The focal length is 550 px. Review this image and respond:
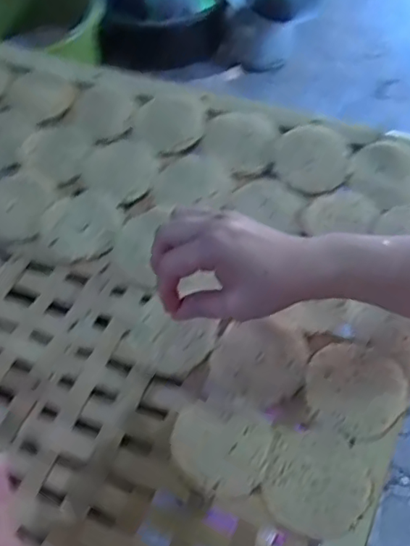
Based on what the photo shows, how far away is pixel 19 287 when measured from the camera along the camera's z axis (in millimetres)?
527

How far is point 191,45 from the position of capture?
1.895 m

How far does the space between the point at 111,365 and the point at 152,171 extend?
208mm

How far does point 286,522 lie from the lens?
0.393 m

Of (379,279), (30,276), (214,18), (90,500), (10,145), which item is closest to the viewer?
(379,279)

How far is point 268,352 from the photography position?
455 mm

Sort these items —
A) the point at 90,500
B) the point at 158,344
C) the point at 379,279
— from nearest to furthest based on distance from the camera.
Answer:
the point at 379,279 < the point at 90,500 < the point at 158,344

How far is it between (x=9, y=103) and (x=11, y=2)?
4.324 feet

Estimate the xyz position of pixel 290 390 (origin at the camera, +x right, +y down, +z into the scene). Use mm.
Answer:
(70, 95, 442)

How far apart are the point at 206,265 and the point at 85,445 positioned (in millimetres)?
186

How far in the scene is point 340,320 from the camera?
47.1 cm

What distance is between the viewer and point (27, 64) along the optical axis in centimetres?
69.4

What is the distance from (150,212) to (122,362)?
0.155 metres

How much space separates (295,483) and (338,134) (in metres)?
0.352

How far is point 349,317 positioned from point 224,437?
0.482 ft

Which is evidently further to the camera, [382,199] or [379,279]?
[382,199]

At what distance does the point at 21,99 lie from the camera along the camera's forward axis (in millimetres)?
627

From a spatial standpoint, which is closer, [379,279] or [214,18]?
[379,279]

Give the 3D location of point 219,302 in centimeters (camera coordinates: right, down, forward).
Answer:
(1.0, 2.1, 37.8)

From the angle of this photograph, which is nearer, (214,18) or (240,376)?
(240,376)

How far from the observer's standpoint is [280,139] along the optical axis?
0.578 metres

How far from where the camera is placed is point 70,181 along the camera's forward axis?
577mm

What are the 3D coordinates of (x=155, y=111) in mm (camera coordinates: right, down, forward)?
(-52, -171, 603)
